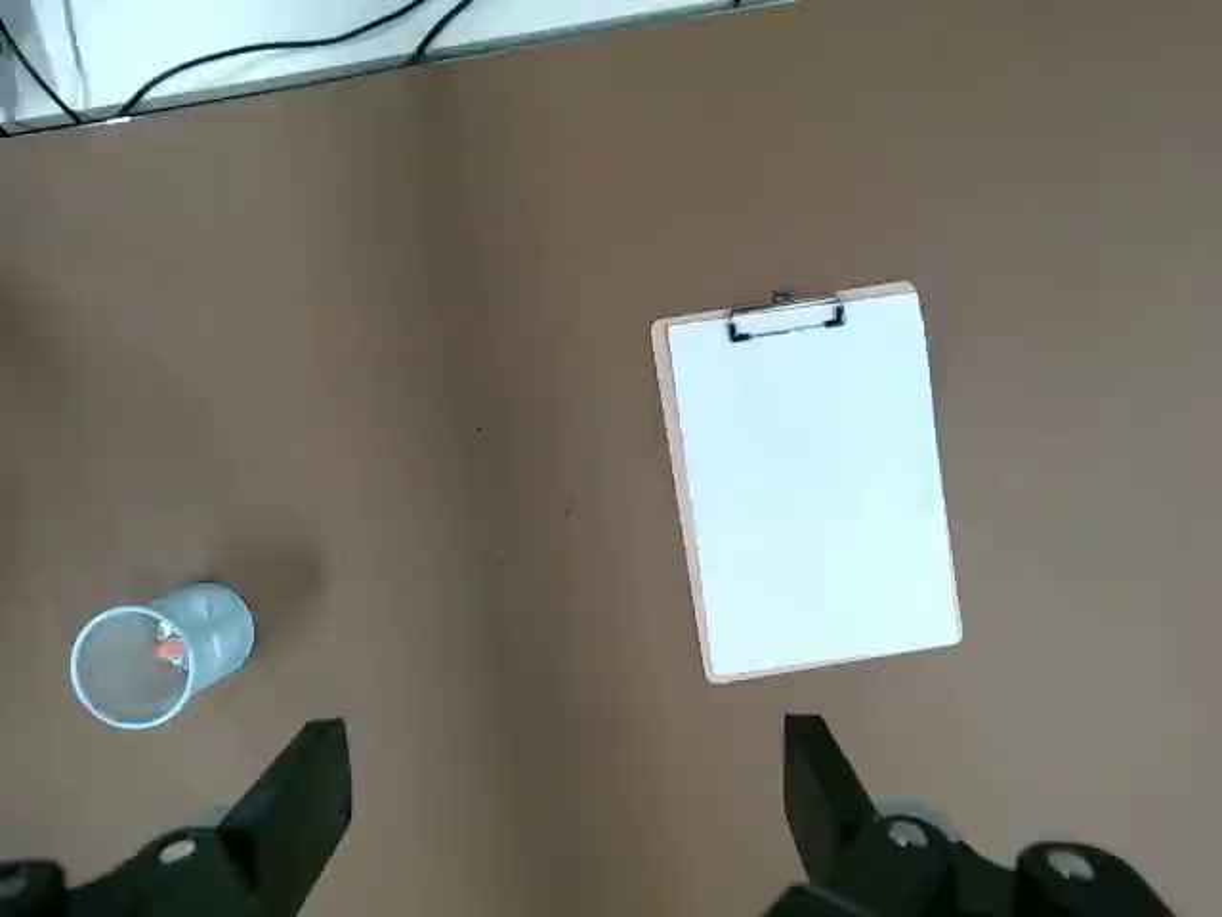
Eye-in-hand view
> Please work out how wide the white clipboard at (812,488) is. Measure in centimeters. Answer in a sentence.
The real width of the white clipboard at (812,488) is roughly 22.6 cm.
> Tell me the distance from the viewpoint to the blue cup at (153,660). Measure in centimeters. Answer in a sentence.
From where the picture was taken, the blue cup at (153,660) is about 58.0 cm away.
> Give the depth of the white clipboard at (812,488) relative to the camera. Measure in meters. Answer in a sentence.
The white clipboard at (812,488) sits 0.621 m from the camera.
